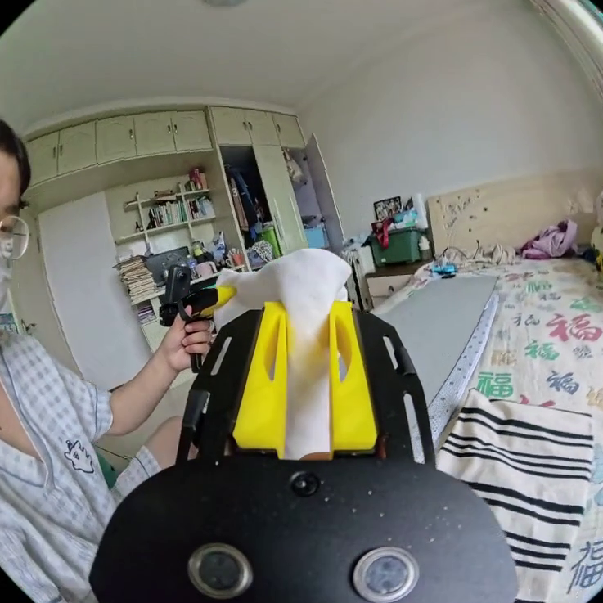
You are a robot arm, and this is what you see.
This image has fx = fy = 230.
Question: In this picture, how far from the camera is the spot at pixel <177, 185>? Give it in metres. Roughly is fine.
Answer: 2.57 metres.

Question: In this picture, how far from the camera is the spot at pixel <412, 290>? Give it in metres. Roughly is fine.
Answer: 1.48 metres.

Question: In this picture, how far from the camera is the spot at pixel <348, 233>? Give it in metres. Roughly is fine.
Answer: 2.96 metres.

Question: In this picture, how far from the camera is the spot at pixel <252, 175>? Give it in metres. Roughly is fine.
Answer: 2.74 metres.

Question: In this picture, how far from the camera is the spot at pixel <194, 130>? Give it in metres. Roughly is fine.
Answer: 2.13 metres.

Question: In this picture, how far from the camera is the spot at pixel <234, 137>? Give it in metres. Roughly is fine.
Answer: 2.34 metres.

